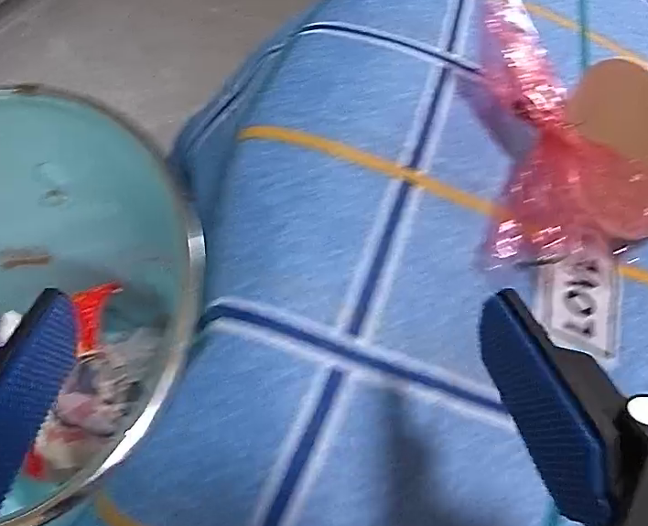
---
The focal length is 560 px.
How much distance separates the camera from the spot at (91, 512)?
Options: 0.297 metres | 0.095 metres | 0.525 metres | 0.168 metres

0.168 metres

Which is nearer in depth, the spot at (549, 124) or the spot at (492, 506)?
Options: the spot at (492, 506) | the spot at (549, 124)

the spot at (492, 506)

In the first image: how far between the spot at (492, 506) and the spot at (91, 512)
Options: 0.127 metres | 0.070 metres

0.127 metres

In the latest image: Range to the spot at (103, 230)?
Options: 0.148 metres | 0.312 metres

0.312 metres

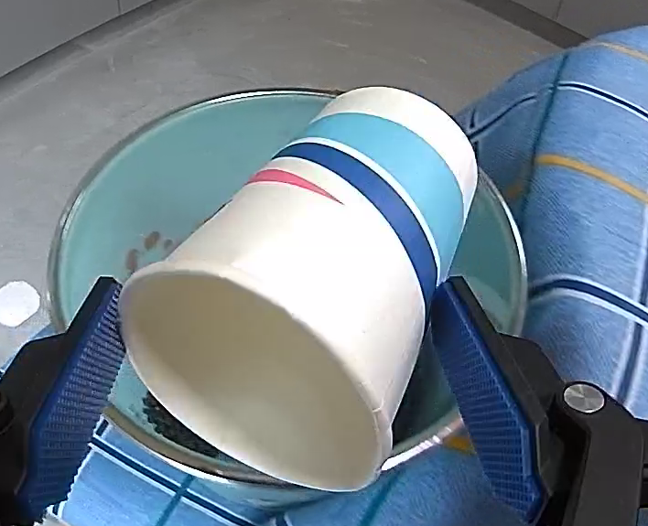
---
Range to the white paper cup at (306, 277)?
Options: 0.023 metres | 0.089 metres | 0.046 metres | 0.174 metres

0.089 metres

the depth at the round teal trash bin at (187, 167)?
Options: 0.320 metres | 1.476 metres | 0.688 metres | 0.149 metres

0.320 metres

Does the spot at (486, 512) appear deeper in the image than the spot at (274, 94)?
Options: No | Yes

No

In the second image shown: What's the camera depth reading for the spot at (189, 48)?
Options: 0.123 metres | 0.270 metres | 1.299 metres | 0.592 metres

1.299 metres

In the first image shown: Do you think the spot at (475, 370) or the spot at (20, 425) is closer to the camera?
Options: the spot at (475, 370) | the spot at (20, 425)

the spot at (20, 425)

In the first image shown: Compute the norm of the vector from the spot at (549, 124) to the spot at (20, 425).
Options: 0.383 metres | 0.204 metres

0.204 metres

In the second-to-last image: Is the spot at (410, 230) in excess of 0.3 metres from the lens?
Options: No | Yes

No

